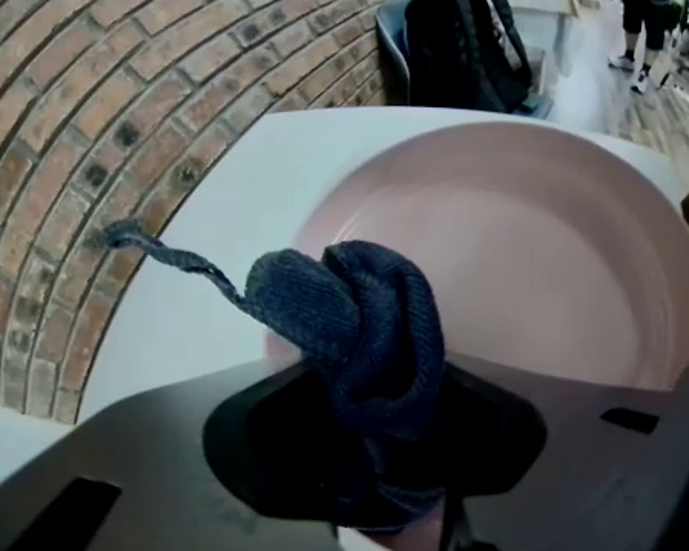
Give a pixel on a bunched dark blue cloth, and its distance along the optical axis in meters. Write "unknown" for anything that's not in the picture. (355, 316), 0.089 meters
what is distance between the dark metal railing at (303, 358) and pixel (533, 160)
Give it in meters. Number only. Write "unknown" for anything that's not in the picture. unknown
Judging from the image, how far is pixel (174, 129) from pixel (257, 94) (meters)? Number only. 0.174
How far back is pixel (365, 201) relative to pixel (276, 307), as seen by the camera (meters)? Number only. 0.079
